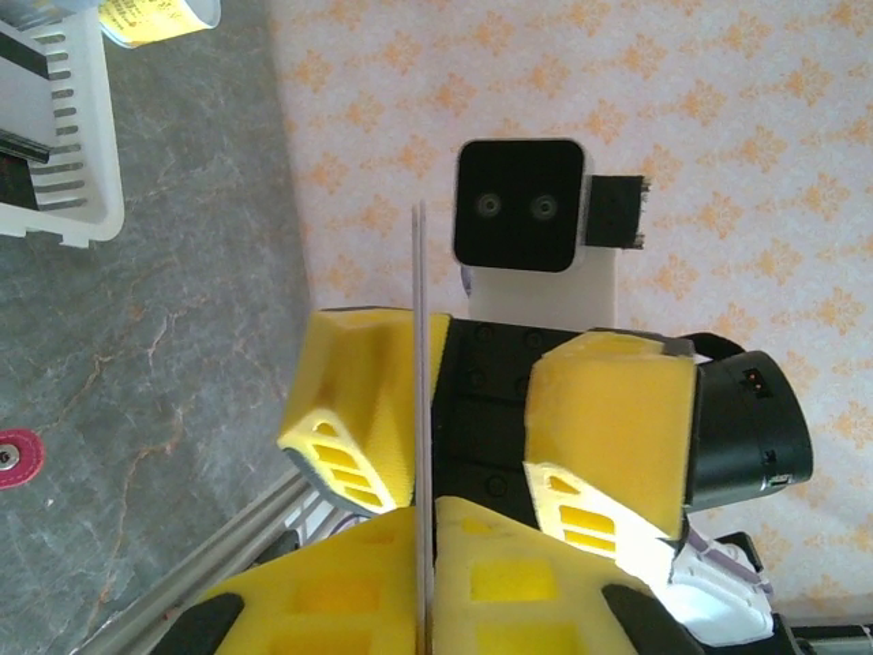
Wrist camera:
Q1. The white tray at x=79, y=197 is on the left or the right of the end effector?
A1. Left for the white tray at x=79, y=197.

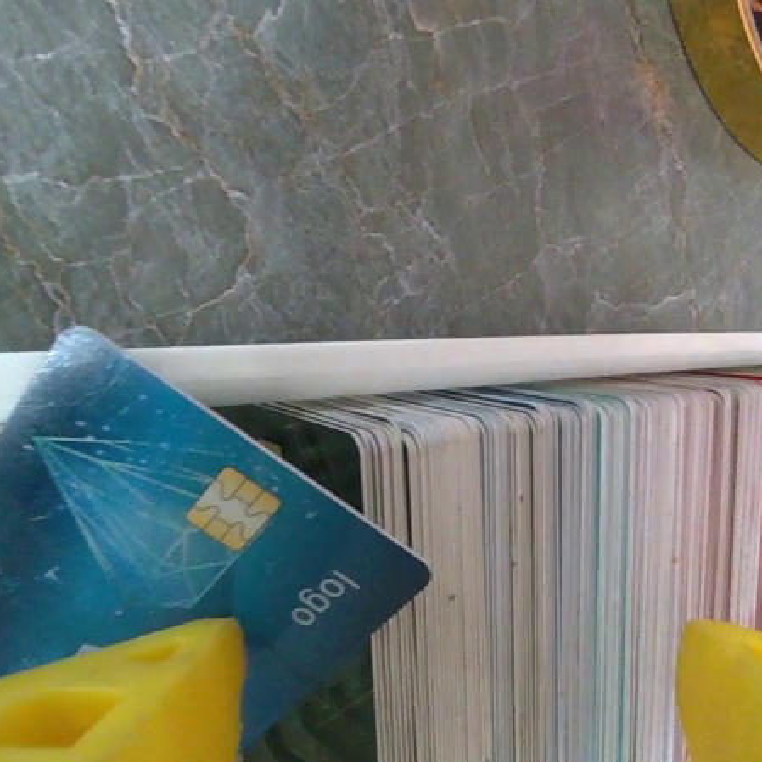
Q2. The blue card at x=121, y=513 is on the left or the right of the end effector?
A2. Left for the blue card at x=121, y=513.

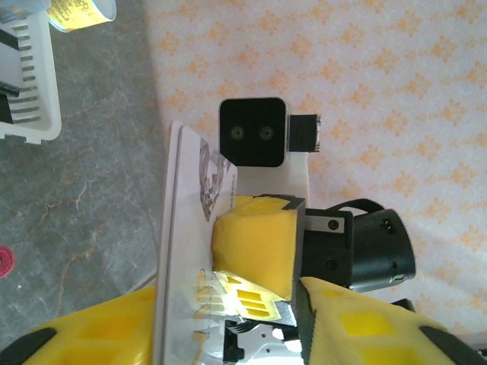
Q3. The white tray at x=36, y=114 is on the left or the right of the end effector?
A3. Left for the white tray at x=36, y=114.

